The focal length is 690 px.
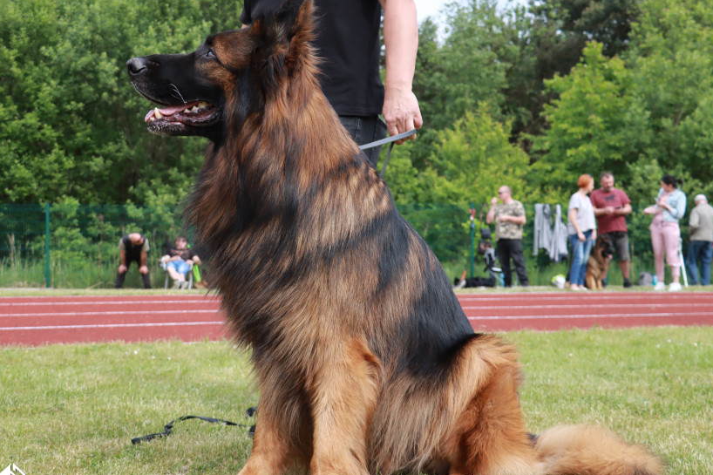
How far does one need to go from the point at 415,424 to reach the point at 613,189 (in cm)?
1366

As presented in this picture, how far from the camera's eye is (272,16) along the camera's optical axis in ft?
8.09

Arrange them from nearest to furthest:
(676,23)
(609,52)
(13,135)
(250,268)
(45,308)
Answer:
(250,268), (45,308), (13,135), (676,23), (609,52)

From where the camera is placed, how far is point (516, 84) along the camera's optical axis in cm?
3808

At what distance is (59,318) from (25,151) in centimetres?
1612

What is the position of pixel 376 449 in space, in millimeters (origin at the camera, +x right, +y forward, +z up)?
(82, 2795, -860)

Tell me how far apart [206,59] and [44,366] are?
3.92 meters

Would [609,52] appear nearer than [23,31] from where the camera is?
No

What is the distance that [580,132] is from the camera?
2581 cm

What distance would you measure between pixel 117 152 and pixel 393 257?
2329cm

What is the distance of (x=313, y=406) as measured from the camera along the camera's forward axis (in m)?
2.55

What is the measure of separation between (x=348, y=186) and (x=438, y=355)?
0.77 meters

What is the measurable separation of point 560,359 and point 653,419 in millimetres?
2190

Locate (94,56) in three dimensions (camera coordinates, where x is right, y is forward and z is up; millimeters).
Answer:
(-8779, 22646, 6079)

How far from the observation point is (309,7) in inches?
95.6

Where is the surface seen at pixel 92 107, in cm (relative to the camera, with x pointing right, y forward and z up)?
(-933, 2391, 460)

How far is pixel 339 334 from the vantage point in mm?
2530

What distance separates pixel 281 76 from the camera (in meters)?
2.51

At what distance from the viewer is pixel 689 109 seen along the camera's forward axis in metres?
24.5

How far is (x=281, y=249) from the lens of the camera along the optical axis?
2565 mm

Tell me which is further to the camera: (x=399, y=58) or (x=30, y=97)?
(x=30, y=97)

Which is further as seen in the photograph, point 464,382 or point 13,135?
point 13,135

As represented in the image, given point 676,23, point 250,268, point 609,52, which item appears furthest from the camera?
point 609,52
